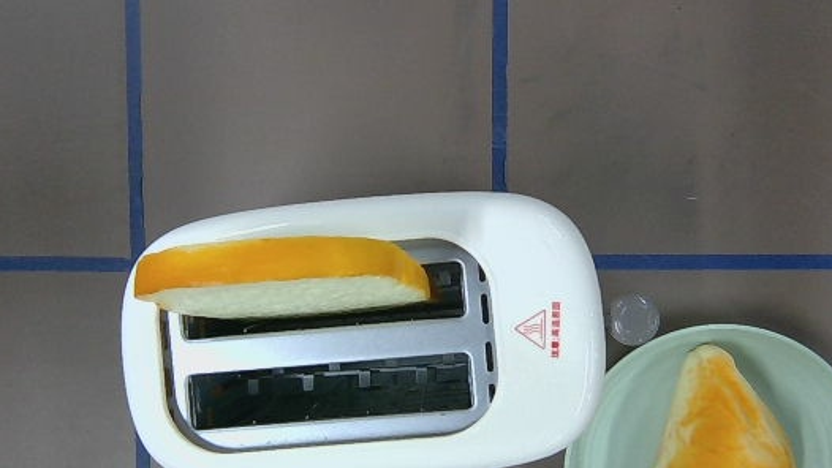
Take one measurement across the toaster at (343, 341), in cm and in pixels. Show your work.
Real size: about 21.8 cm
Endpoints: (124, 360), (601, 319)
Size in the image = sqrt((601 - 124)^2 + (360 - 319)^2) = 479 px
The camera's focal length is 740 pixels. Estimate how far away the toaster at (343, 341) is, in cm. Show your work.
Distance = focal length * real size / size in the image = 740 * 21.8 / 479 = 33.7 cm
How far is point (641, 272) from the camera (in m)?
0.490
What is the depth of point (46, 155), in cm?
49.8
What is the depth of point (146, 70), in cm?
49.1
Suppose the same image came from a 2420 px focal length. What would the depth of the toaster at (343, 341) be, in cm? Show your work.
Distance = focal length * real size / size in the image = 2420 * 21.8 / 479 = 110.1 cm
